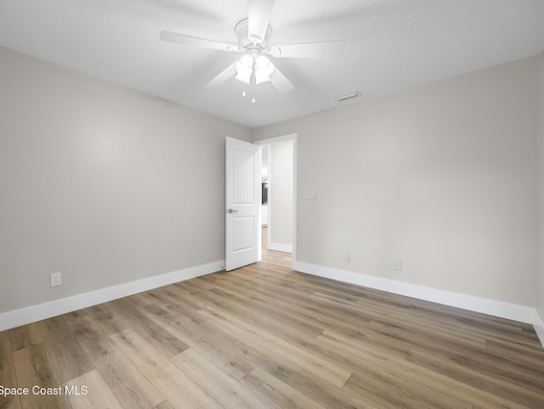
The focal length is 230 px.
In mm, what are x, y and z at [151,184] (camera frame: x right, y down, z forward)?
(-1565, -260, 2986)

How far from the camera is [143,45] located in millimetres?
1990

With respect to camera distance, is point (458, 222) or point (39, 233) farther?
point (458, 222)

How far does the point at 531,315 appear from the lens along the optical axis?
2259 millimetres

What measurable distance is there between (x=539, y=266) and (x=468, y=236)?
532mm

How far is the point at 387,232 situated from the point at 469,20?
2.11 meters

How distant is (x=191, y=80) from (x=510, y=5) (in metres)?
2.68

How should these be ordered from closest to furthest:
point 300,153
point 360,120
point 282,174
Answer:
point 360,120, point 300,153, point 282,174

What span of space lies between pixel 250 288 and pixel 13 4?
3.24 m

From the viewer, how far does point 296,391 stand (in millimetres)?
1414

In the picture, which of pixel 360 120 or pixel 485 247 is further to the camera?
pixel 360 120

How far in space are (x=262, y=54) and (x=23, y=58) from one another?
221cm

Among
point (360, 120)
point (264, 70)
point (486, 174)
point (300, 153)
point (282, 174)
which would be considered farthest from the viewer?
point (282, 174)

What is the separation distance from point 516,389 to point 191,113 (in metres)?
4.11

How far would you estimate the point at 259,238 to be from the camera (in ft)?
14.4

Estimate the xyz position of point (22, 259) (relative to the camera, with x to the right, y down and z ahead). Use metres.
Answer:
(-2.28, 0.50, 2.06)

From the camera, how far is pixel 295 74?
97.2 inches

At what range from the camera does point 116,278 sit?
2.68 metres

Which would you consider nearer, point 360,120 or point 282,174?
point 360,120

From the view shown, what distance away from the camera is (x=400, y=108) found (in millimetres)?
2928

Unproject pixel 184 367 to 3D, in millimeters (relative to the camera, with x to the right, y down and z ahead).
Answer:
(-599, 1113, 1588)

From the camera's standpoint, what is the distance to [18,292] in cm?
204

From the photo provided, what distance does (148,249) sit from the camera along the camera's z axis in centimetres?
297
